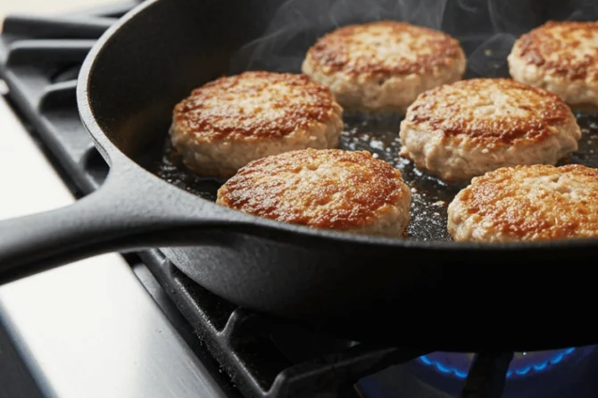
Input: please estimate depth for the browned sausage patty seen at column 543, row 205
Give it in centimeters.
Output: 63.9 cm
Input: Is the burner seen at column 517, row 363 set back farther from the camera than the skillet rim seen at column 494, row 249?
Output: yes
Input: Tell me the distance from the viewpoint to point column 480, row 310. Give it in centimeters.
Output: 55.7 cm
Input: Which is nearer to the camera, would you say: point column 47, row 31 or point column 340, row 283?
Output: point column 340, row 283
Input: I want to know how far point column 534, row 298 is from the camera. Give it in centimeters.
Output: 55.2 cm
